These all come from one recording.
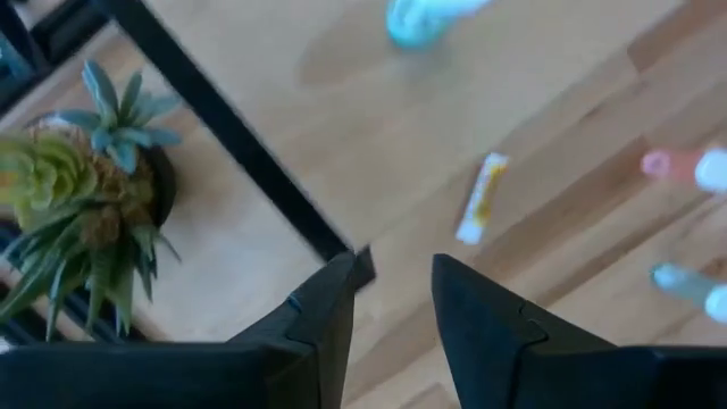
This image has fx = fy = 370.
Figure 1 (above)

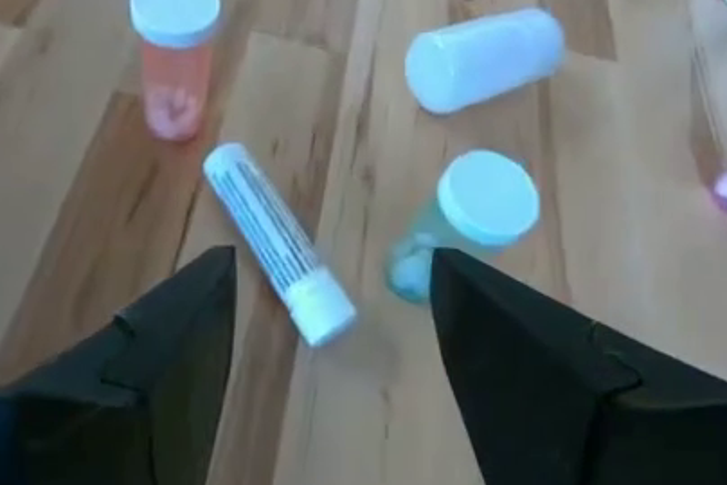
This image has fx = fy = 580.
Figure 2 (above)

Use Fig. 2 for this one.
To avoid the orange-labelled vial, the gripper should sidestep right.
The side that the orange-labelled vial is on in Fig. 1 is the right.
